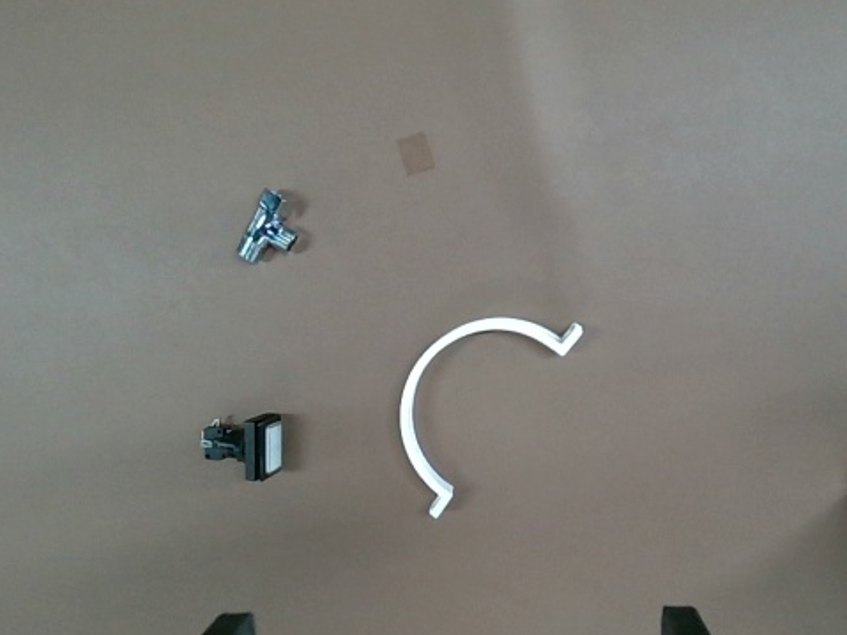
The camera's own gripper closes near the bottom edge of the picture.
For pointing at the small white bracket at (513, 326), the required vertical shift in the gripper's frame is up.
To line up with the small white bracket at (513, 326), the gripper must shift right.
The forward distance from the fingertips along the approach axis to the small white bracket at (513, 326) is 40.2cm.
